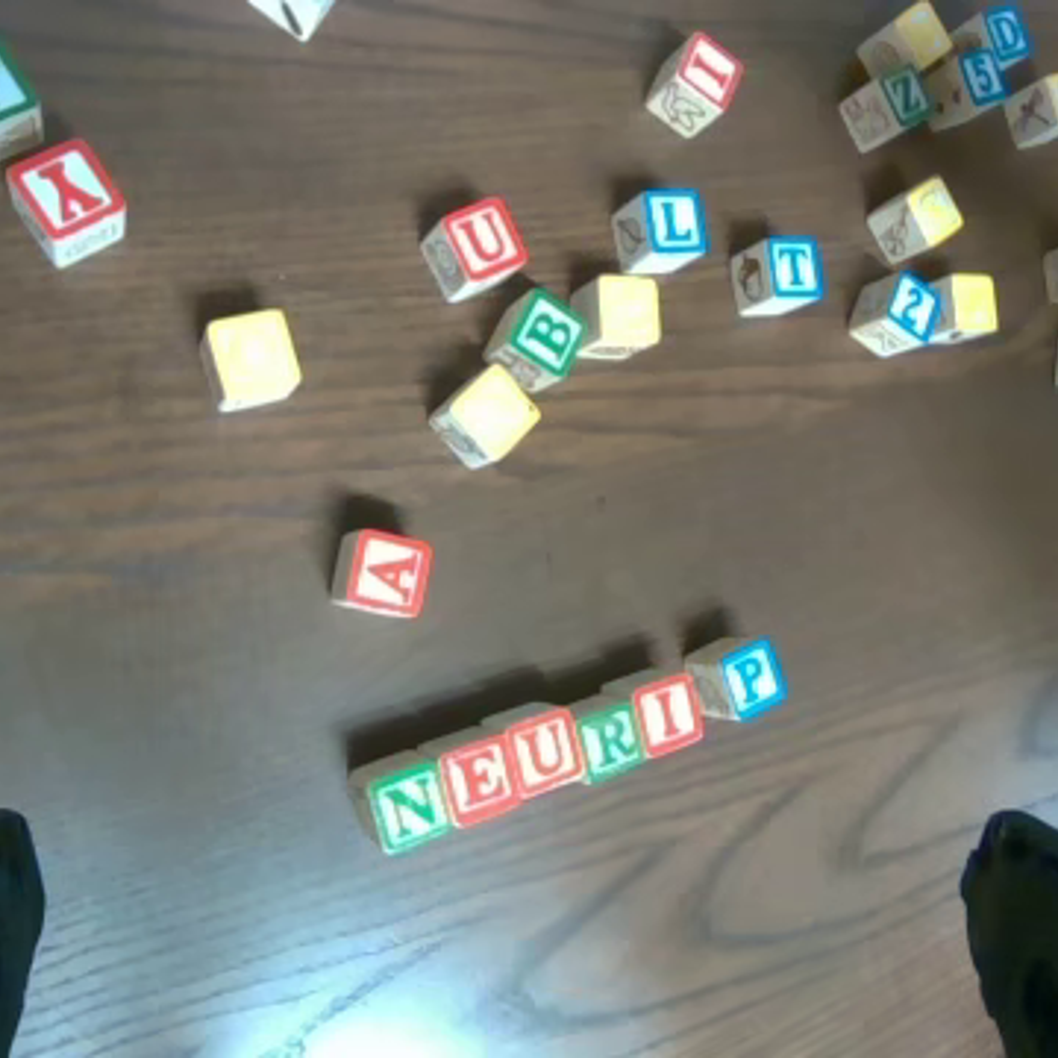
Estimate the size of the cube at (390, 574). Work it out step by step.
Actual span ≈ 3.7 cm
Edge pixels: (336, 562), (427, 583)
Span in the image = sqrt((427 - 336)^2 + (583 - 562)^2) = 93 px
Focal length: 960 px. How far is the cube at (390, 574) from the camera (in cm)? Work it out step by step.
Distance = focal length * actual span / span in the image = 960 * 3.7 / 93 = 38.2 cm
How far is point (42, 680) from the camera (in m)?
0.357
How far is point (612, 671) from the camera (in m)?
0.445
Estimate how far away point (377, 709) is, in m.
0.403
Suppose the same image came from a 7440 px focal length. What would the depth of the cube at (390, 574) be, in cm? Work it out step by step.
Distance = focal length * actual span / span in the image = 7440 * 3.7 / 93 = 296.0 cm
